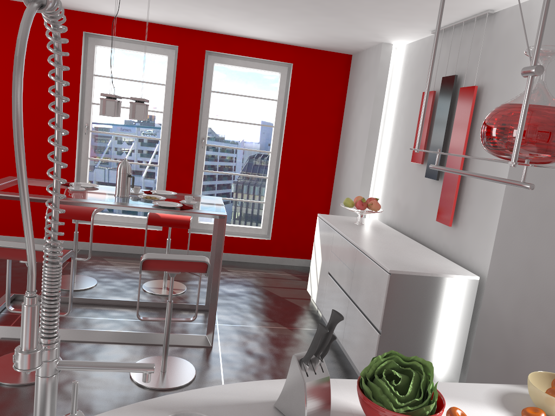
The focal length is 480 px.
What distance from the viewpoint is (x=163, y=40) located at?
5.27 meters

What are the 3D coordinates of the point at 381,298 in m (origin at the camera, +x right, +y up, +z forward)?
(0.65, -0.57, 3.00)

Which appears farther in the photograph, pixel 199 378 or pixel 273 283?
pixel 273 283

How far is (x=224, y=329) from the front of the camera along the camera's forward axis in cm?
387

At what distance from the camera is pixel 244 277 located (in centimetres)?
526

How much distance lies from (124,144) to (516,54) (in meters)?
4.12

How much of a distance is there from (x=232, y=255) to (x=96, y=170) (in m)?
1.86

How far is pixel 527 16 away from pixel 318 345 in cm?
269

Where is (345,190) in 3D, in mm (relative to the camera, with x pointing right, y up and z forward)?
(765, 192, 5408)

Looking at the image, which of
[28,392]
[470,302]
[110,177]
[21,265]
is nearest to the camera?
[28,392]

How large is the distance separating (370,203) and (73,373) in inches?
105

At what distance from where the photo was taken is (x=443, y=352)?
3.10 m

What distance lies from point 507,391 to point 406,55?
3729mm

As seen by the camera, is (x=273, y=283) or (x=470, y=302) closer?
(x=470, y=302)

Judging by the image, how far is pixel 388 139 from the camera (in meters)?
4.87

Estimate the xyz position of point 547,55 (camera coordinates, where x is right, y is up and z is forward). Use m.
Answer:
(0.61, 0.35, 1.09)

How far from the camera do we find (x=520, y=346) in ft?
7.97

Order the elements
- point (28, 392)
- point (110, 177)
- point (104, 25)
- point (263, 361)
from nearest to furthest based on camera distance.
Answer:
point (28, 392) → point (263, 361) → point (104, 25) → point (110, 177)

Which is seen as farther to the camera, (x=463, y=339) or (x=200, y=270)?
(x=463, y=339)

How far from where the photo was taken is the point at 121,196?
140 inches

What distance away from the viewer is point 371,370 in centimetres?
128

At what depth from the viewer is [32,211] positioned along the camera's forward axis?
5.37m

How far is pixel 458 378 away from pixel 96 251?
13.4ft
